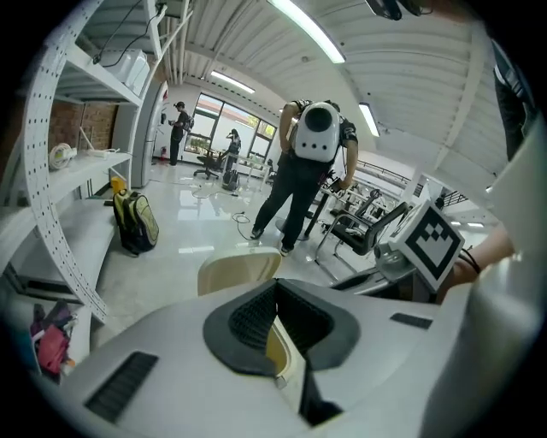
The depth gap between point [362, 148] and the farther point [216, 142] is 0.6 m.
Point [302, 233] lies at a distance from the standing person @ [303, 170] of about 1.1 m.
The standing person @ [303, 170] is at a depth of 1.0 m.
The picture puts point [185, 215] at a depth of 1.3 m.
